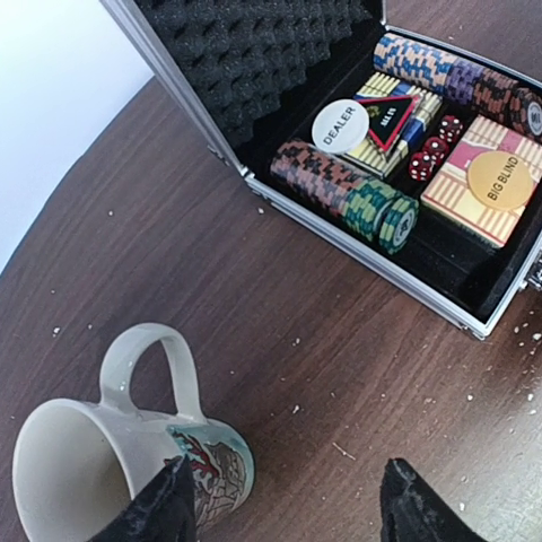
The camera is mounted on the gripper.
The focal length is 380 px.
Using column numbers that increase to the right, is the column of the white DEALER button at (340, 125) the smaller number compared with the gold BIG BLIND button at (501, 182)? yes
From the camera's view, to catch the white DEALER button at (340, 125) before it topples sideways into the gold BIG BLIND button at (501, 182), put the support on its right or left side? right
